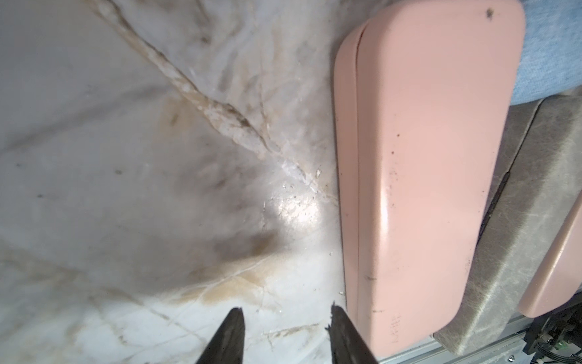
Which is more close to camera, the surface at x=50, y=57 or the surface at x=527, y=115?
surface at x=50, y=57
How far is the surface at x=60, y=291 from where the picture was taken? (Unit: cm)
8.4
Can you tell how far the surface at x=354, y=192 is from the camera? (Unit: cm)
9.8
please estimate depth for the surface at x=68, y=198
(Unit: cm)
7.6
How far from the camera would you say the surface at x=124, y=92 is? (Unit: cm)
7.3
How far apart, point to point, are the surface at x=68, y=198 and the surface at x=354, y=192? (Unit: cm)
10.7
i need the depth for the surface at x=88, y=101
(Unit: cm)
7.1
